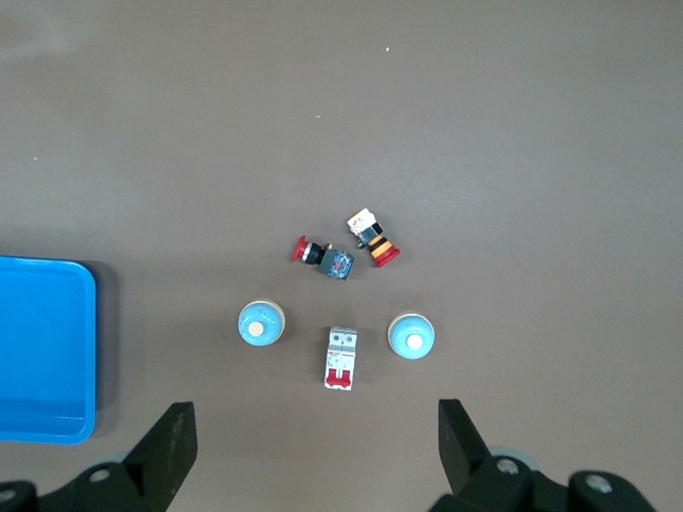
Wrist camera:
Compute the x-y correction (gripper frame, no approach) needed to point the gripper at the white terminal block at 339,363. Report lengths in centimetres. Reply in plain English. Move 0.9 cm to the right and 11.6 cm down.
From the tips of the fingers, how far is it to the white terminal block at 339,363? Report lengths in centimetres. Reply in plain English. That's about 36.9 cm.
